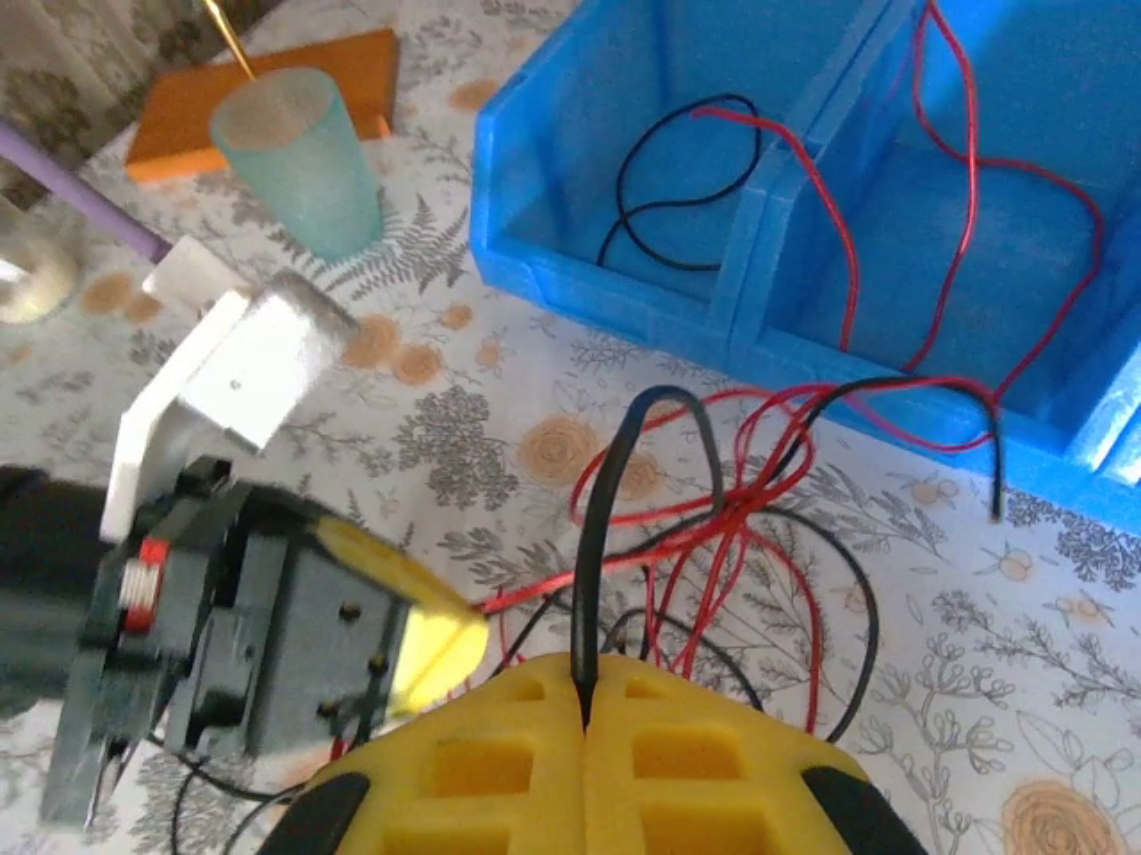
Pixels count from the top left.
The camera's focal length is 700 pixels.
If the teal cup must leave the photo by the nearest side, which way does it travel, left or right? -> Left.
Which half of the picture (left or right) would you mask so that the teal cup stays visible? -> Right.
